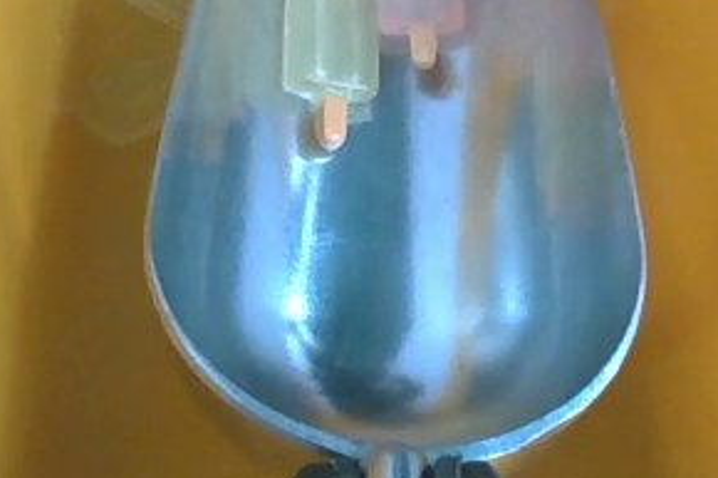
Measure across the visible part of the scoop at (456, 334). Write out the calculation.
Actual size ≈ 5.1 cm
Edges: (162, 314), (627, 346)
Apparent size = √((627 - 162)² + (346 - 314)²) = 466 px
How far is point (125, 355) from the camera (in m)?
0.152
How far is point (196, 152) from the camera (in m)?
0.120
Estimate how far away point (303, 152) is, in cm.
12.7
